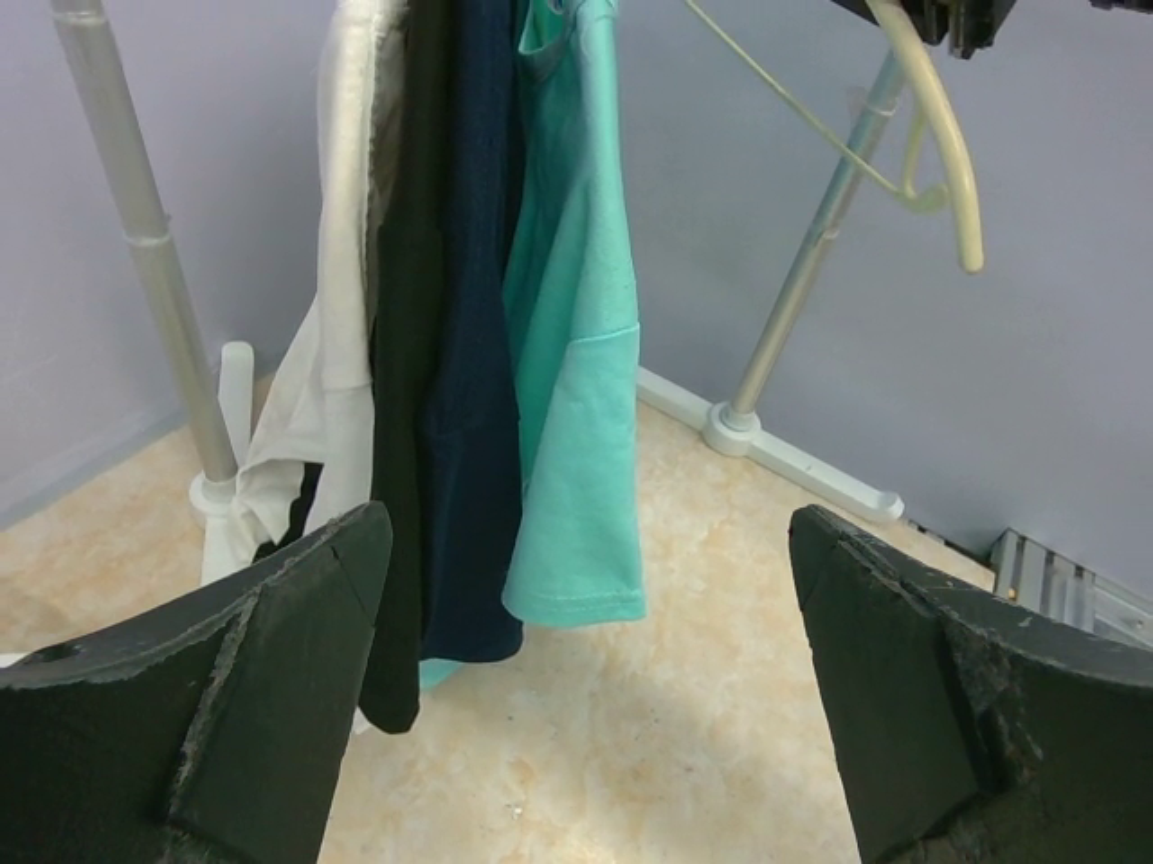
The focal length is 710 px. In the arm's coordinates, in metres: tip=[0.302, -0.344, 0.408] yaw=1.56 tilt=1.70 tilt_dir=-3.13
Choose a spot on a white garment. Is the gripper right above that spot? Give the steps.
White garment: at (326, 378)
Going straight down, the gripper lands: below the image
Offset right in the image ≈ -0.097 m
Offset up in the image ≈ 0.125 m
Image right, in the arm's axes = (cos(yaw), sin(yaw)) = (cos(1.56), sin(1.56)) = (0.011, 1.000)
Image up, in the arm's axes = (-sin(yaw), cos(yaw)) = (-1.000, 0.011)
Move = offset right * image right + offset up * image up = -0.097 * (0.011, 1.000) + 0.125 * (-1.000, 0.011) = (-0.126, -0.096) m
New position = tip + move = (0.302, -0.344) + (-0.126, -0.096) = (0.176, -0.440) m
Distance to move = sqrt((-0.126)^2 + (-0.096)^2) = 0.158 m
Lined up (within 0.02 m)? 0.158 >= 0.02, so no
